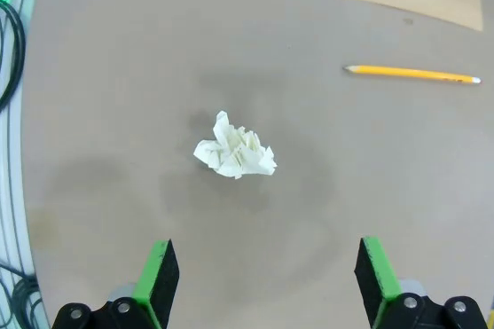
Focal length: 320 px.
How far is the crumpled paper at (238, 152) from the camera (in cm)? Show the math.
Actual span ~ 4.5 cm
Endpoints: (222, 176), (253, 132)
Span in pixels = sqrt((253 - 222)**2 + (176 - 132)**2) = 54 px
Distance from the camera = focal length * actual span / span in pixels = 320 * 4.5 / 54 = 26.7 cm
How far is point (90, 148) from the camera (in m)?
0.27
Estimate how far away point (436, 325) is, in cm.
8.4
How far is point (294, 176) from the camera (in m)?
0.30
